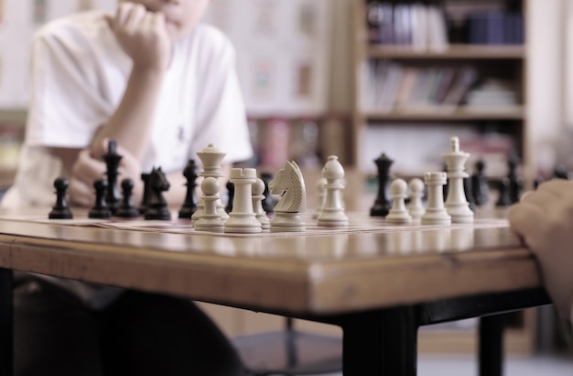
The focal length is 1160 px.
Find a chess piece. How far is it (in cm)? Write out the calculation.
Position in the image: (457, 183)
Edges: (453, 137), (459, 222)
Size in pixels = sqrt((459 - 453)^2 + (222 - 137)^2) = 85 px
Physical size ≈ 9.9 cm
Depth = focal length * physical size / size in pixels = 1160 * 9.9 / 85 = 135.1 cm
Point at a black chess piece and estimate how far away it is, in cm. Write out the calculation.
Position in the image: (112, 175)
Edges: (112, 139), (113, 212)
Size in pixels = sqrt((113 - 112)^2 + (212 - 139)^2) = 73 px
Physical size ≈ 9.0 cm
Depth = focal length * physical size / size in pixels = 1160 * 9.0 / 73 = 143.0 cm
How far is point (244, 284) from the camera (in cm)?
93.7
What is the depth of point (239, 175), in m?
1.141
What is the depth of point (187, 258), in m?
0.975
